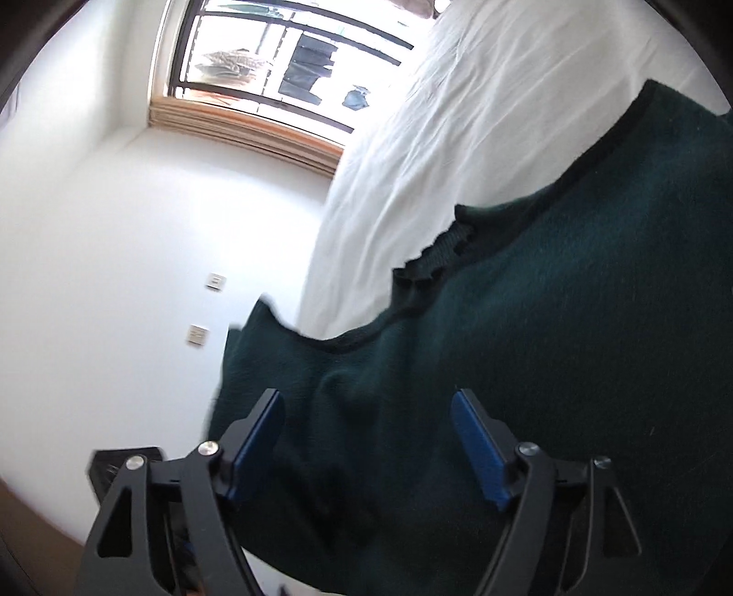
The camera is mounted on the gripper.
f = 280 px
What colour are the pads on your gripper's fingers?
The pads are blue.
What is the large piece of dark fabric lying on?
It is lying on a surface covered in white cloth.
What depth does the camera see the surface at (275, 169) at?
I'd say 2067 mm.
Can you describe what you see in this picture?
My gripper is over a dark green piece of fabric on a white cloth-covered surface, with a white wall and a bright barred window beyond.
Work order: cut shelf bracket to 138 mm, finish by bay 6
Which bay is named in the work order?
Bay 6
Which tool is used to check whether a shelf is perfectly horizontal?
A spirit level
How far away from the viewer does the sheet at (458, 128) sit?
274 mm.
What's the z-distance of the surface at (248, 248) from the camera?
Roughly 1643 mm.
